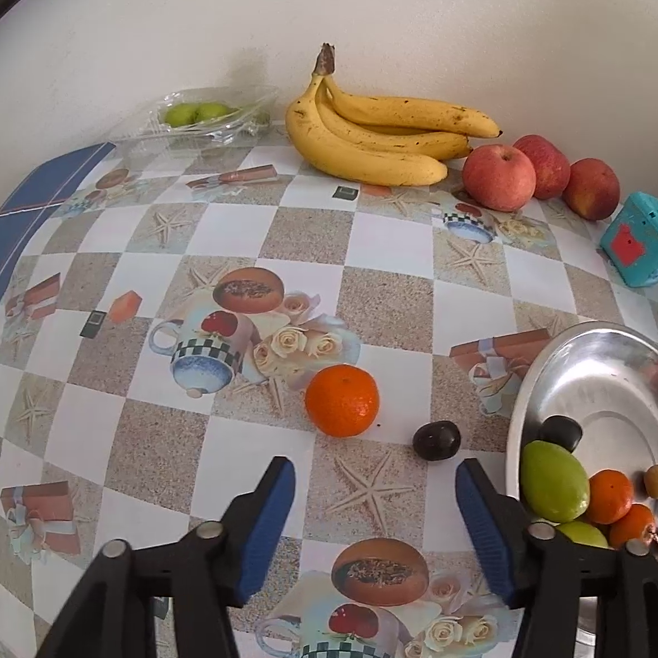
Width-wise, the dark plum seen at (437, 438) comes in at 2.7 cm.
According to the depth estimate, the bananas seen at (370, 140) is 28.5 cm from the camera.
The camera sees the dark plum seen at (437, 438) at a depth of 17.9 cm.
